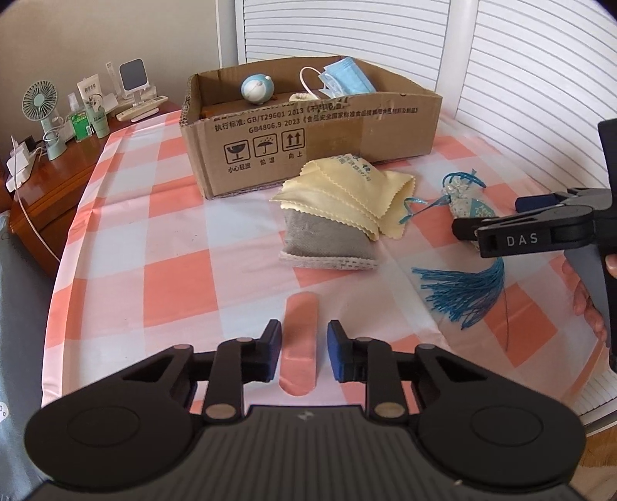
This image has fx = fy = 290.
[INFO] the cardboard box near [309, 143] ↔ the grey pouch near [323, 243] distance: 10 cm
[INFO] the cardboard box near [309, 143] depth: 23 cm
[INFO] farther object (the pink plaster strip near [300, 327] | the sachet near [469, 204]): the sachet
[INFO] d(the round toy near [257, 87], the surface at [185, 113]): 18 cm
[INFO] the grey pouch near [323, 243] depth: 19 cm
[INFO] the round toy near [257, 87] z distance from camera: 34 cm
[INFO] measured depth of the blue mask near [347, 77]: 28 cm
